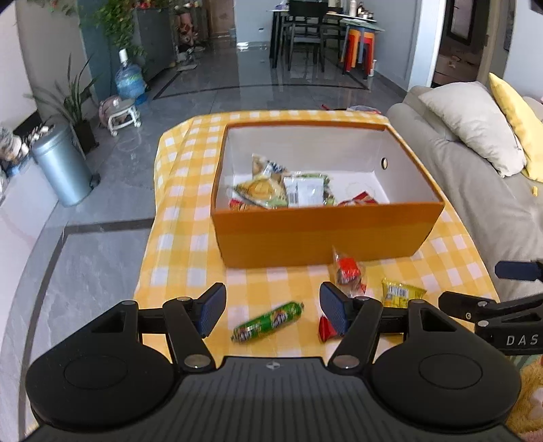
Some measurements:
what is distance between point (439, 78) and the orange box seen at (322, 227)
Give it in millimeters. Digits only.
3559
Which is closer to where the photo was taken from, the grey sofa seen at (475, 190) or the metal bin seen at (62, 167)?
grey sofa
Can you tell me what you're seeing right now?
I see an open box with some packets inside it and a few more packets lying in front of it, with a sofa to the right and a grey tiled floor behind.
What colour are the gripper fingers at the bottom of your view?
The gripper fingers are black.
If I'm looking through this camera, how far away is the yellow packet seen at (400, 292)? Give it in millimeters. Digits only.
305
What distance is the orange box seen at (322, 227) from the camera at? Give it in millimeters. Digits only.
293
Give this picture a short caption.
Packets in and around a box
